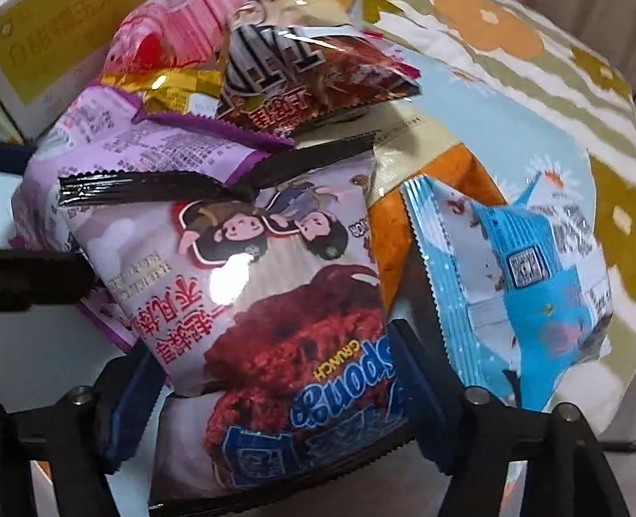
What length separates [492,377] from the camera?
0.333ft

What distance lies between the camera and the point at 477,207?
4.54 inches

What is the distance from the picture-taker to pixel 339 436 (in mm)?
87

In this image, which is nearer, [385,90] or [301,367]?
[301,367]

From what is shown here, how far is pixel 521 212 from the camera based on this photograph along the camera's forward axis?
0.370ft

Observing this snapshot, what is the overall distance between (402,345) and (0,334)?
215mm

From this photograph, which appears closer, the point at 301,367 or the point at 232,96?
the point at 301,367

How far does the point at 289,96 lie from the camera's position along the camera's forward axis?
13.6 centimetres

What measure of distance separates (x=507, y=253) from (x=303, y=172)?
2.99 inches

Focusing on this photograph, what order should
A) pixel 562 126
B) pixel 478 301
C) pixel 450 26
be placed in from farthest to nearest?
pixel 450 26, pixel 562 126, pixel 478 301

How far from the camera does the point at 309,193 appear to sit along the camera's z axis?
105mm

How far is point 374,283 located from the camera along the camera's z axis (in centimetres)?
9.8

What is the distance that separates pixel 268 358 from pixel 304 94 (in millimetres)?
106

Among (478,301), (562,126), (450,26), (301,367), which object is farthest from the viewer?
(450,26)

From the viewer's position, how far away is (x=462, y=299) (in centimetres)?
10.9

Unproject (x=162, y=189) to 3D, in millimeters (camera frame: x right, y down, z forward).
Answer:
(-45, -20, 93)

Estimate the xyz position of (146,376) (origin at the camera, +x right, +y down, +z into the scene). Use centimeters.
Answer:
(-4.5, 3.3, 8.2)

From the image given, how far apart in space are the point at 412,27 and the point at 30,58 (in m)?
0.65

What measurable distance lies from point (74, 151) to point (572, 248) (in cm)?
19.0

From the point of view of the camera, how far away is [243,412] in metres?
0.08

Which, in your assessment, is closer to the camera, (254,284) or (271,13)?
(254,284)

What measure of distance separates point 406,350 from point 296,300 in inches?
1.36

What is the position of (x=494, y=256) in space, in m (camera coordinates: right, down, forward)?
(0.061, 0.000, 0.110)
